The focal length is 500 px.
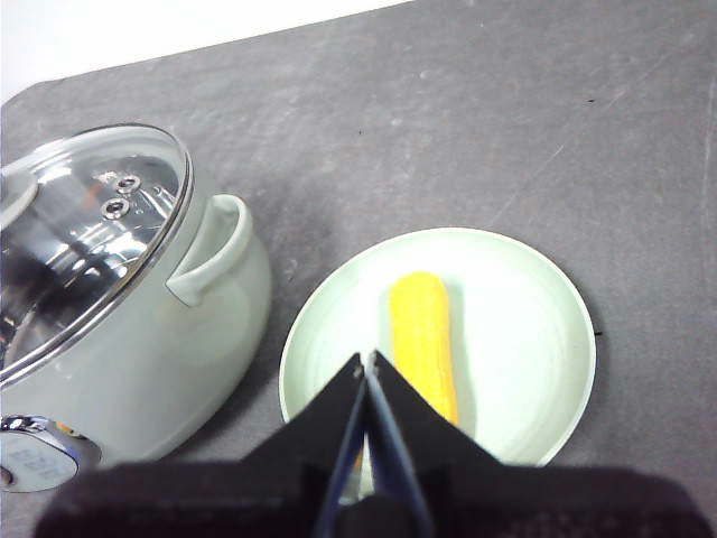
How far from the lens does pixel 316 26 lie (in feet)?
2.47

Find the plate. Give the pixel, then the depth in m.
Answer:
[527, 325], 0.331 m

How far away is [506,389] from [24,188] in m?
0.32

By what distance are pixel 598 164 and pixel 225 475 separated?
418mm

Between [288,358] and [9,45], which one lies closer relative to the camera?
[288,358]

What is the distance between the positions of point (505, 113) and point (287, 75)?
329 millimetres

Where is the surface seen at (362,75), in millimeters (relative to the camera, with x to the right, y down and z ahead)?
(-6, -235, 618)

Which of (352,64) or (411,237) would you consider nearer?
(411,237)

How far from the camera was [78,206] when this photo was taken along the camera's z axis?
0.43 m

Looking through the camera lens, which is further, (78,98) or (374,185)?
(78,98)

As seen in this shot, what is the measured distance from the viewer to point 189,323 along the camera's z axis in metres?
0.30

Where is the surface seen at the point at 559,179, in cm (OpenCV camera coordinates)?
(15.5, -7.1, 40.9)

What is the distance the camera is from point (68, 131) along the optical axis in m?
0.79

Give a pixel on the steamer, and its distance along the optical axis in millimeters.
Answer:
(124, 325), 274 millimeters

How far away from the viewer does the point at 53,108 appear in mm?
879

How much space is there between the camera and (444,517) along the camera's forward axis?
2.41 inches

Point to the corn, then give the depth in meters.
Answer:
(425, 337), 0.310 meters

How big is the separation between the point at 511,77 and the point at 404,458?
512 mm

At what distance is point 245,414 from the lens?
0.36 m

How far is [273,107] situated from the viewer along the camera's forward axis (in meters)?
0.64
